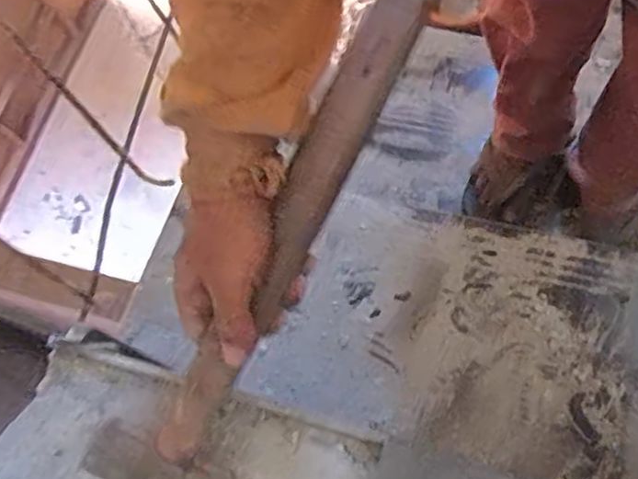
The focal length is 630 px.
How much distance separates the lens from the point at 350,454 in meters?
0.457

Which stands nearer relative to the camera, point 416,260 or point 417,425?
point 417,425

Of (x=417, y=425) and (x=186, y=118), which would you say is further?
(x=417, y=425)

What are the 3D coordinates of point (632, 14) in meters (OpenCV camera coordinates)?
(0.307, -0.223, 0.594)

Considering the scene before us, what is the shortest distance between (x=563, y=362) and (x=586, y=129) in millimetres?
353

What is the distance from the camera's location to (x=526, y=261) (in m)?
0.677

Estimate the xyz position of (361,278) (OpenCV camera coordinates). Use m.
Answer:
(0.049, 0.044, 0.705)

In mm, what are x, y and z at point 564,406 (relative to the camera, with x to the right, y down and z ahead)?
(251, 171, 606)

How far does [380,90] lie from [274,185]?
3.58 inches

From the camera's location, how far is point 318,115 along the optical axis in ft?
1.324

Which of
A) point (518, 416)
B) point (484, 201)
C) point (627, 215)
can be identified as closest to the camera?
point (518, 416)

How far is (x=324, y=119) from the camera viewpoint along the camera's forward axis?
0.402 m

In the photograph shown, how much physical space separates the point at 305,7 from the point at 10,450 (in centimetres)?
38.1

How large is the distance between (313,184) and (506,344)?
1.146 ft

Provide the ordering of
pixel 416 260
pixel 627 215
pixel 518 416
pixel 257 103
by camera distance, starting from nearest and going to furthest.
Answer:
pixel 257 103 < pixel 518 416 < pixel 416 260 < pixel 627 215

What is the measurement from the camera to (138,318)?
2.306 feet

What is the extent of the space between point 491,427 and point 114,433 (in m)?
0.359

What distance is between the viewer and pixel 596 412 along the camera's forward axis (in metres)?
0.599

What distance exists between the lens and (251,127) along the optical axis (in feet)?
1.240

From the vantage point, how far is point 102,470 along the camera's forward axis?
418 mm

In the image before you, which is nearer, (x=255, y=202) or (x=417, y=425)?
(x=255, y=202)

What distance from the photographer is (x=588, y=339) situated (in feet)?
2.063

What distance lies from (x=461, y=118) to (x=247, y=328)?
2.171ft
